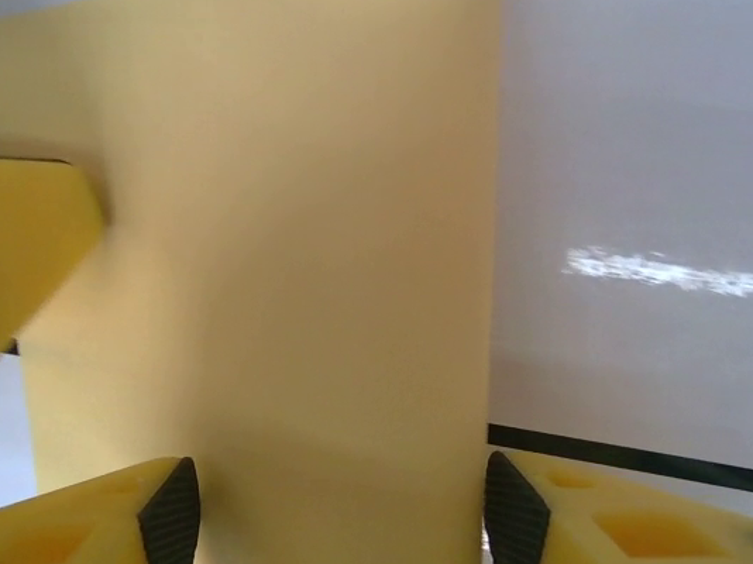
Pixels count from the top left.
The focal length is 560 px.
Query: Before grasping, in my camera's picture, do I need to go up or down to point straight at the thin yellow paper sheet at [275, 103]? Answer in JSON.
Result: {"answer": "up"}
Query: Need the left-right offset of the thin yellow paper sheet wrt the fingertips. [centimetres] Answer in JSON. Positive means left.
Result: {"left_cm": 1.2}
